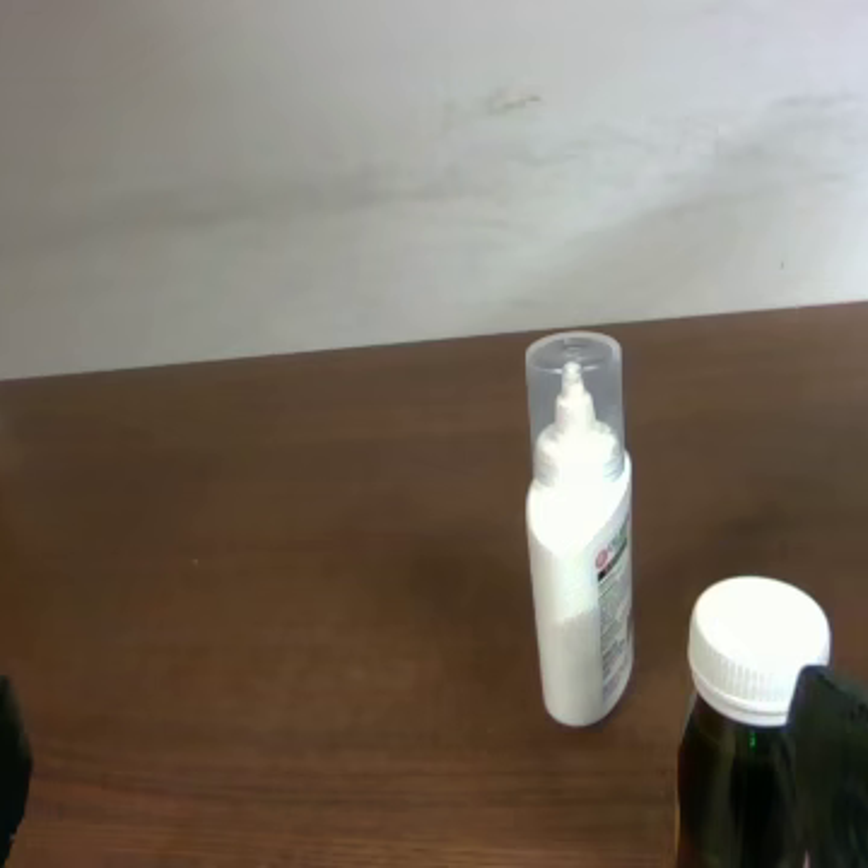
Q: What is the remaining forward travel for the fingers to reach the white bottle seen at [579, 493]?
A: 14.2 cm
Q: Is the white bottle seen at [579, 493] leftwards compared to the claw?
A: no
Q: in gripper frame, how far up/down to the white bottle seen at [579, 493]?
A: down 5.2 cm
